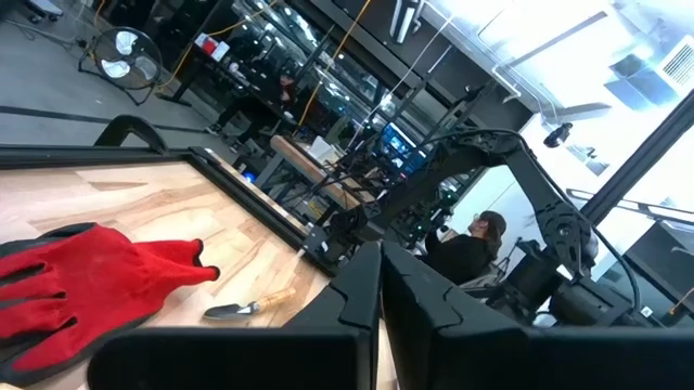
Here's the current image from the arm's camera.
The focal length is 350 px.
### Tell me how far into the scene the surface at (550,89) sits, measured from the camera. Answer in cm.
339.2 cm

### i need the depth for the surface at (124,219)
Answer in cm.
42.4 cm

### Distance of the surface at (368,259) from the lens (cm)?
9.0 cm

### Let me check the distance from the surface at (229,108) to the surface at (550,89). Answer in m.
3.312 m

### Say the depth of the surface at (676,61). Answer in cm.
198.5 cm

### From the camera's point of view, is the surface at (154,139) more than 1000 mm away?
nope

